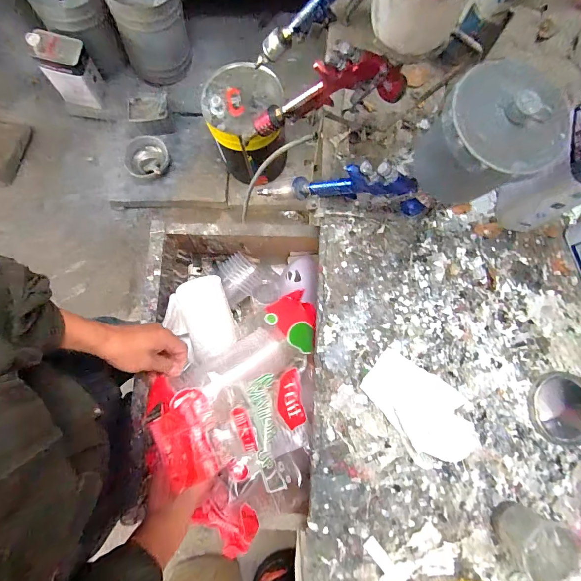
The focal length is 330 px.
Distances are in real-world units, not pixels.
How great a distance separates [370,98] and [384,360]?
0.425 m

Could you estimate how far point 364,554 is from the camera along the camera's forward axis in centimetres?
44.7

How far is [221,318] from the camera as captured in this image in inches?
24.51

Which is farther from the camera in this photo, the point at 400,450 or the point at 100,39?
the point at 100,39

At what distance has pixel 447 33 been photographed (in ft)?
1.088

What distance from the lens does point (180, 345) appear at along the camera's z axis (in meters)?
0.496

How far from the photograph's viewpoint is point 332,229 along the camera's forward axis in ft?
1.708

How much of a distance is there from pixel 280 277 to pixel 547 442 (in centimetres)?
52.2

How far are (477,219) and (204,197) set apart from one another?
45.48 inches

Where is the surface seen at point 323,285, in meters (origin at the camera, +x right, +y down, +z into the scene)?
(0.050, -0.008, 0.508)

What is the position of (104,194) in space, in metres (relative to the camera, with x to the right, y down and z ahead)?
(-0.810, -0.421, 1.427)

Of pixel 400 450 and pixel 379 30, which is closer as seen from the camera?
pixel 379 30

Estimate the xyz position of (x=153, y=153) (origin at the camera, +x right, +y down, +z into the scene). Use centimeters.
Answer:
(-57.5, -57.6, 136.9)

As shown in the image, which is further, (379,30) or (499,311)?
(499,311)

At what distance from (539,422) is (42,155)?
198.6 cm

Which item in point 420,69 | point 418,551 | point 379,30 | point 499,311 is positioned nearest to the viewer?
point 379,30

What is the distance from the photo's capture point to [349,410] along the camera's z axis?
0.469 m

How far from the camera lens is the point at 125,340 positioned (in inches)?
16.93

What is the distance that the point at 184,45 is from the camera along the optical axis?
1347 millimetres

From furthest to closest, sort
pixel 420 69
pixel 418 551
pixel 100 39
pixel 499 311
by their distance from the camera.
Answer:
pixel 100 39, pixel 420 69, pixel 499 311, pixel 418 551

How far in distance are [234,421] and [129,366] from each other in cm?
15.7

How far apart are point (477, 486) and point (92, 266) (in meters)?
1.509

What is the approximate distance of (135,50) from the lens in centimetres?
135.9
